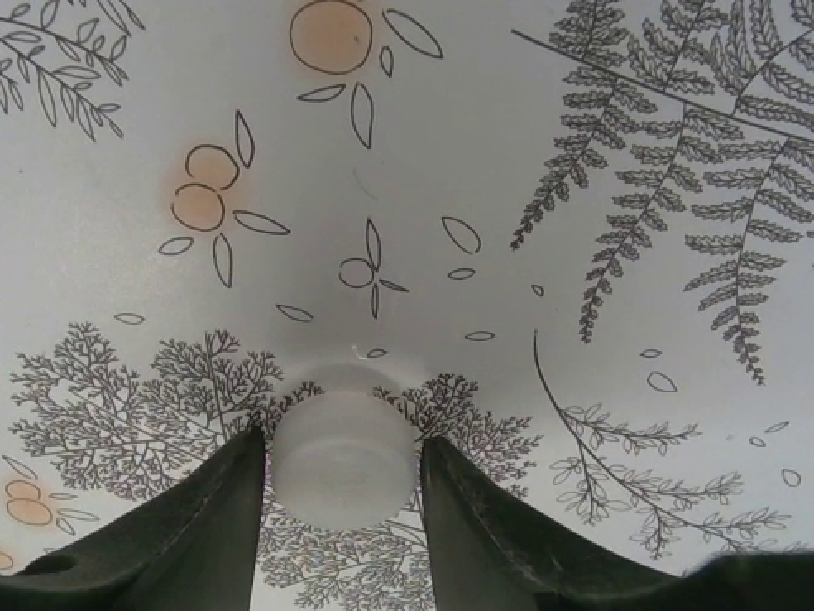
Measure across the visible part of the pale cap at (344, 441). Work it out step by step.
True size ≈ 3.2 cm
Edge pixels: (344, 386), (344, 530)
Size in pixels = 530 - 386 = 144 px
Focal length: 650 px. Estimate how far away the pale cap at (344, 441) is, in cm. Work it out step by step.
Distance from the camera = focal length × true size / size in pixels = 650 × 3.2 / 144 = 14.4 cm
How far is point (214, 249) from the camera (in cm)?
12.2
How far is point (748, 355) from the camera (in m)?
0.14
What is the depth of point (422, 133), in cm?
11.0
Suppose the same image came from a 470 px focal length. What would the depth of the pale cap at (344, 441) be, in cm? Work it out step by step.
Distance from the camera = focal length × true size / size in pixels = 470 × 3.2 / 144 = 10.4 cm
